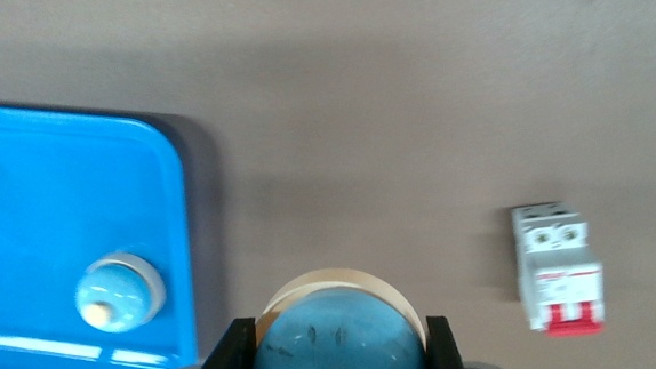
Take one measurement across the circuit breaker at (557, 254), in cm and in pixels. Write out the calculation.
True span ≈ 8.9 cm
Edge pixels: (552, 202), (566, 335)
Apparent span = √((566 − 552)² + (335 − 202)²) = 134 px
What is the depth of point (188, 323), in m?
0.352
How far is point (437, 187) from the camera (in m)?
0.323
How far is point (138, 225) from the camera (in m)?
0.359
